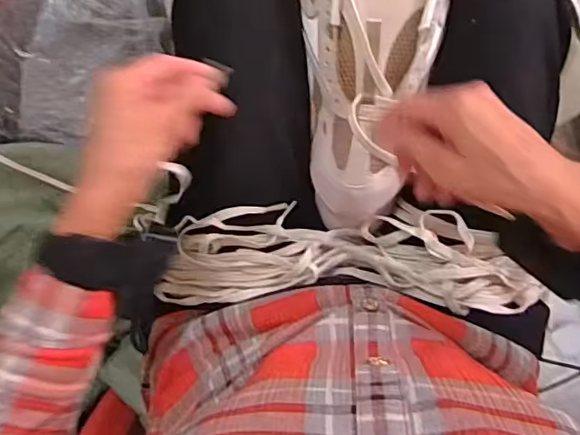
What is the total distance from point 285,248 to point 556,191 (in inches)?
8.93

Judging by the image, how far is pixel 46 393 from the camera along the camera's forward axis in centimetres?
33.8

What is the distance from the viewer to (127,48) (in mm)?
689

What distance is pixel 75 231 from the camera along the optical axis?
34.0 cm

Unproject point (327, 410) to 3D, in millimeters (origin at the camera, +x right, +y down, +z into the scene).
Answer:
(18, 94, 255)

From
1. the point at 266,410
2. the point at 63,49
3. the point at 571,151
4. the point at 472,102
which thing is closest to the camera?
the point at 266,410

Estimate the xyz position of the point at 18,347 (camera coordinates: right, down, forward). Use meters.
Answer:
(-0.171, 0.082, 0.332)

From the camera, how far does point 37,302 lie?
33.2 cm

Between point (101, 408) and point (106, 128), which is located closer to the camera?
point (106, 128)

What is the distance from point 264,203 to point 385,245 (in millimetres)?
115

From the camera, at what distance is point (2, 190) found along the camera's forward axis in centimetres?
65.1

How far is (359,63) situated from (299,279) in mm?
184

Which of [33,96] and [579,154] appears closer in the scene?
[33,96]

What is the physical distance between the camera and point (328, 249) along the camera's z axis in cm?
47.1

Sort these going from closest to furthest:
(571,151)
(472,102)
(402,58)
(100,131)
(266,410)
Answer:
(266,410)
(472,102)
(100,131)
(402,58)
(571,151)

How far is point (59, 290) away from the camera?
33.8cm

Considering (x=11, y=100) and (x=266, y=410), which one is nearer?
(x=266, y=410)

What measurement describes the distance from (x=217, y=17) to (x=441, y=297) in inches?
11.28

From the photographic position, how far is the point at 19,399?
33.1 cm

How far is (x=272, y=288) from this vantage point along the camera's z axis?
0.450m

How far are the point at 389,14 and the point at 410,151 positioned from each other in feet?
0.408

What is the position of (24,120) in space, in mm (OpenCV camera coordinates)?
(-342, -125, 678)
